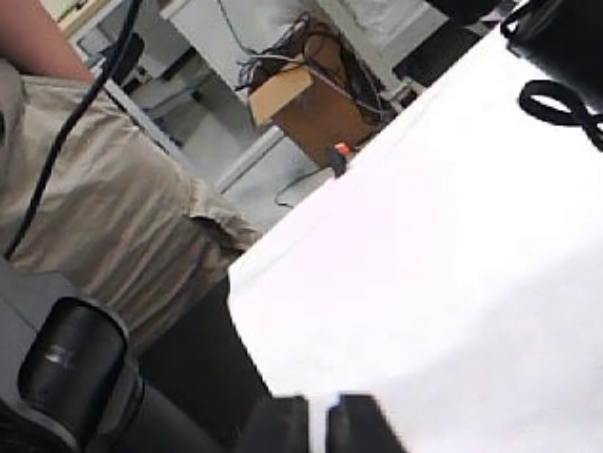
the spot at x=175, y=269 observed depth (metres):
0.860
the spot at x=109, y=429 observed depth (metres):
0.500
the spot at x=318, y=155 observed depth (metres):
2.696
the spot at x=90, y=160 observed depth (metres):
0.830
the spot at x=172, y=130 observed depth (metres):
3.982
